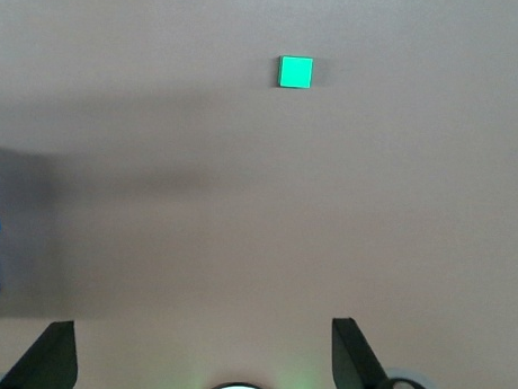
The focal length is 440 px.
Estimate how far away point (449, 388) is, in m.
0.69
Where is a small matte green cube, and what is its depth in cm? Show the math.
Location: (296, 69)
Edges: (279, 72), (311, 72)
Apparent size = 311 - 279 = 32 px
True size ≈ 3.7 cm
Distance from the camera = focal length × true size / apparent size = 440 × 3.7 / 32 = 50.9 cm
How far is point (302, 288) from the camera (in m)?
0.65
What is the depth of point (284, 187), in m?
0.60
